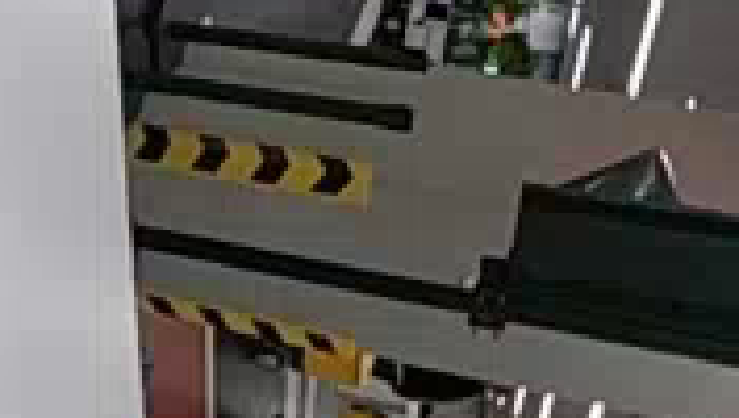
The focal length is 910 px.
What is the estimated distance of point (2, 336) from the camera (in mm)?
621

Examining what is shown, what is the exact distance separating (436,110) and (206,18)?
1049mm

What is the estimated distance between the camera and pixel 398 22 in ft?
31.388

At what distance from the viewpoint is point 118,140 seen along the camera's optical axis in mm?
767

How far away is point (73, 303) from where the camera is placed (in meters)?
0.739

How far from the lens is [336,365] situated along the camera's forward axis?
213.92 inches

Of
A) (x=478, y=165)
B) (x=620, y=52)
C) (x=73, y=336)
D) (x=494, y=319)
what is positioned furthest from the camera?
(x=620, y=52)

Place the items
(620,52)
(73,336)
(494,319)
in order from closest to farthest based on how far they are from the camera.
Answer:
(73,336) < (494,319) < (620,52)

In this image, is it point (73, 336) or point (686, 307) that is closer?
point (73, 336)

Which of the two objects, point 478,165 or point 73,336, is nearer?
point 73,336

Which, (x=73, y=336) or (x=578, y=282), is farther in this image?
(x=578, y=282)

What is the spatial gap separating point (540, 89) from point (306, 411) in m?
5.483

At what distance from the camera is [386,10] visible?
31.703 feet

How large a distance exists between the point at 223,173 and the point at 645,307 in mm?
1322

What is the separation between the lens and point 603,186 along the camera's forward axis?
2.027 m

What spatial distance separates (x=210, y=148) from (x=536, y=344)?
45.48 inches

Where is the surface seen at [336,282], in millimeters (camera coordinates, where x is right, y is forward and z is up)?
(-75, 1906, -147)

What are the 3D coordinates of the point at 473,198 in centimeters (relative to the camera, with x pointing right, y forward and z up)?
(29.1, 269.9, 3.6)

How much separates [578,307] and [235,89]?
3.855ft

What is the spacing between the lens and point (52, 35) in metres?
0.606

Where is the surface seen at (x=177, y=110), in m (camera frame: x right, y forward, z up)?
(-0.626, 2.885, 0.319)

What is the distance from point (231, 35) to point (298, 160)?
56.0 cm

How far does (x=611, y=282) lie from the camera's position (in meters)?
1.892
